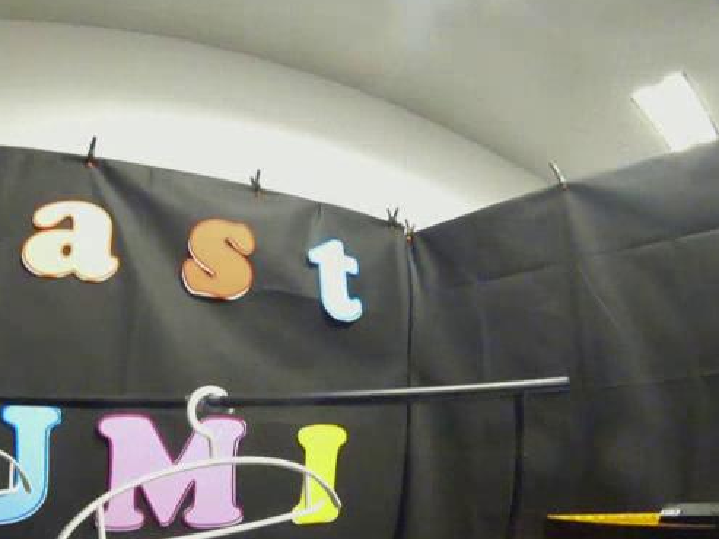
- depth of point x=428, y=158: 9 feet
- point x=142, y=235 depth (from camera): 4 feet
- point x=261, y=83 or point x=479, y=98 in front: Point x=261, y=83
